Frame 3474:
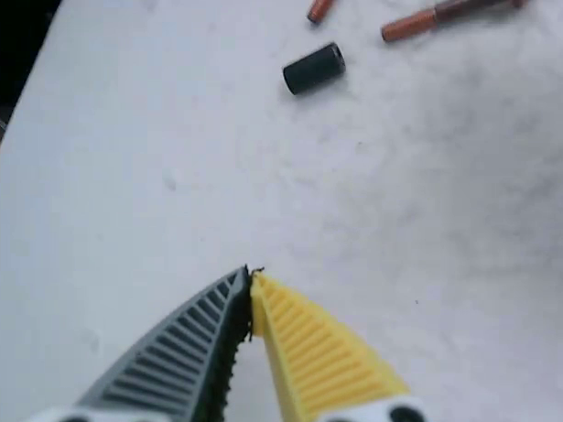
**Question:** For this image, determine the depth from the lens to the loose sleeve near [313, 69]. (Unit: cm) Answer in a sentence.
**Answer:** The camera is separated from the loose sleeve near [313, 69] by 24.0 cm.

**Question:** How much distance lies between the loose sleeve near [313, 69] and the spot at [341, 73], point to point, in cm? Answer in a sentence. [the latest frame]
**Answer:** In the real scene, the loose sleeve near [313, 69] and the spot at [341, 73] are separated by 1.9 cm, point to point.

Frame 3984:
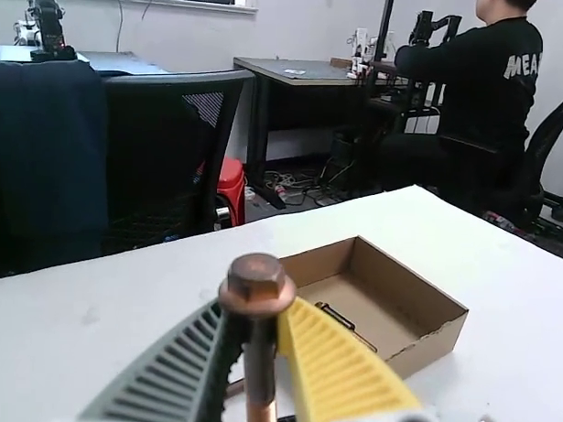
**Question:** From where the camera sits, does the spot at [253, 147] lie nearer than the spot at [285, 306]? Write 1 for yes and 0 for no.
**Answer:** 0

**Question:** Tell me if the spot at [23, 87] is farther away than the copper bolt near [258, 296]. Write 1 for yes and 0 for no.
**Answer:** 1

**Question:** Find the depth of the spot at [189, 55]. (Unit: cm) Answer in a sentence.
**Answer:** Seen from the camera, the spot at [189, 55] lies at a depth of 209.0 cm.

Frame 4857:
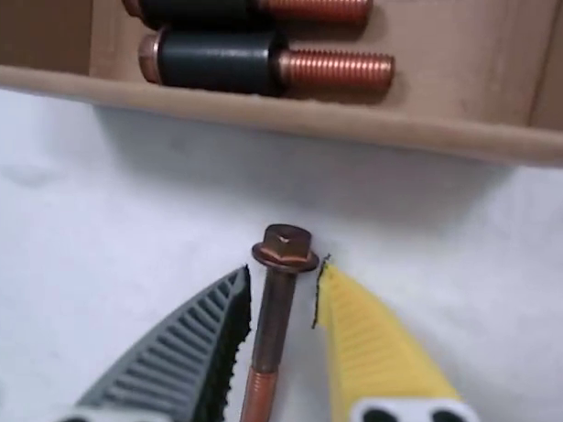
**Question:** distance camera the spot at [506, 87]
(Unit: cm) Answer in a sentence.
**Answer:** Relative to the camera, the spot at [506, 87] sits at a depth of 11.4 cm.

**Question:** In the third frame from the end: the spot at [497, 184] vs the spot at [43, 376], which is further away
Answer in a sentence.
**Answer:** Of the two, the spot at [497, 184] and the spot at [43, 376], the farther is the spot at [43, 376].

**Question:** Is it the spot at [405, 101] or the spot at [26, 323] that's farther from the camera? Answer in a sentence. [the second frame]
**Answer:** When the spot at [405, 101] and the spot at [26, 323] are compared by camera distance, the farther is the spot at [405, 101].

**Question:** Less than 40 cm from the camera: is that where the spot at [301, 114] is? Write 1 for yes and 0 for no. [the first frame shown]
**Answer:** 1

